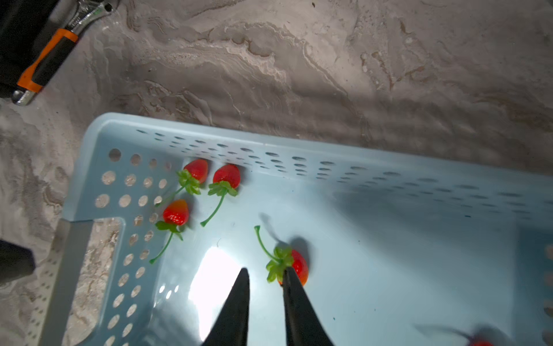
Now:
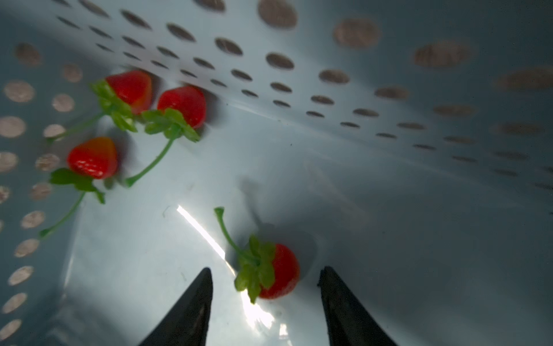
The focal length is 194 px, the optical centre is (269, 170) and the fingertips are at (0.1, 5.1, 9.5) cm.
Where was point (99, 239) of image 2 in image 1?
[176, 267]
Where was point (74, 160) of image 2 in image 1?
[167, 215]
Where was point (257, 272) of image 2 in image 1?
[281, 267]
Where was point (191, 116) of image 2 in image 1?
[233, 182]
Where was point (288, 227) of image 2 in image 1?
[295, 241]
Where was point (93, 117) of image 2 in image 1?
[174, 188]
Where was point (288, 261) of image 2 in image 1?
[299, 259]
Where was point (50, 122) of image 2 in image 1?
[156, 195]
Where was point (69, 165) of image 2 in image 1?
[164, 218]
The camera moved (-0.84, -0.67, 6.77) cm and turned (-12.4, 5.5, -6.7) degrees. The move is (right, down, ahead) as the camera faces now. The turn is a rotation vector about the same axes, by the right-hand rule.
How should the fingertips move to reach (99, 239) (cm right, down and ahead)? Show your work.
Same point in image 1: (176, 267)
Lens distortion: small
With the camera's turn undone = (176, 267) rotated by (12.4, -5.5, 6.7) degrees = (152, 211)
Parallax in x = 152 - 99 = 53 px
Pixels from centre = 152 - 269 = -117 px
Depth = (focal length × move right - pixels from centre × move ahead) / parallax = (194 × (-0.84) - (-117) × 6.77) / 53 = (-162.96 - (-792.09)) / 53 = 629.13 / 53 = 11.9 cm
Right of the camera ≈ -10.4 cm
Down from the camera ≈ 4.0 cm
From the fingertips = (right, down, depth) - fingertips = (-10.4, 4.0, 11.9) - (0.1, 5.1, 9.5) = (-10.5, -1.1, 2.4) cm
Would closing now pinch that exact spot? no
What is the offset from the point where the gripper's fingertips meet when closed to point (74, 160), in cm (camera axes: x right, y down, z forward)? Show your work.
Same point in image 1: (167, 215)
Lens distortion: small
With the camera's turn undone = (167, 215) rotated by (12.4, -5.5, 6.7) degrees = (142, 160)
Parallax in x = 142 - 74 = 68 px
Pixels from centre = 142 - 269 = -127 px
Depth = (focal length × move right - pixels from centre × move ahead) / parallax = (194 × (-0.84) - (-127) × 6.77) / 68 = (-162.96 - (-859.79)) / 68 = 696.83 / 68 = 10.2 cm
Right of the camera = (x - centre x) × depth / focal length = (74 - 269) × 10.2 / 194 = -10.3 cm
Down from the camera = (y - centre y) × depth / focal length = (160 - 170) × 10.2 / 194 = -0.5 cm
From the fingertips = (right, down, depth) - fingertips = (-10.3, -0.5, 10.2) - (0.1, 5.1, 9.5) = (-10.4, -5.6, 0.7) cm
Would closing now pinch that exact spot? no
